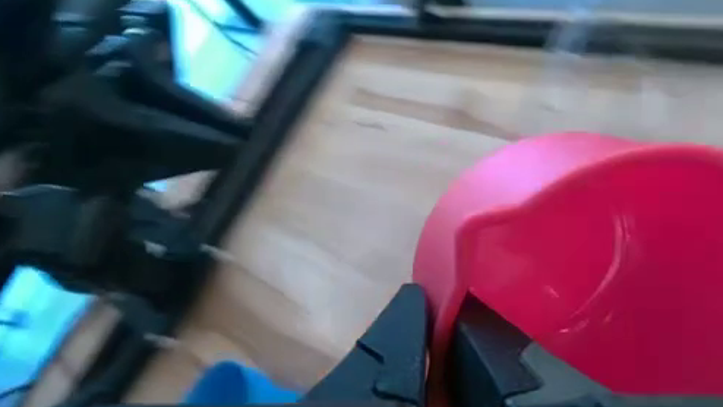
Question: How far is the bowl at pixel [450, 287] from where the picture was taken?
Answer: 8.5 centimeters.

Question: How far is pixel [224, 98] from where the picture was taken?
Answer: 70.6 centimeters.

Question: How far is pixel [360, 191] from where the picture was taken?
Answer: 47.6 centimeters.

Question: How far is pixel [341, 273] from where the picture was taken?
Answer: 44.0 centimeters.

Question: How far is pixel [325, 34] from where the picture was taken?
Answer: 61.1 centimeters.

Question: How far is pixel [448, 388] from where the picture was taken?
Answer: 8.3 centimeters.

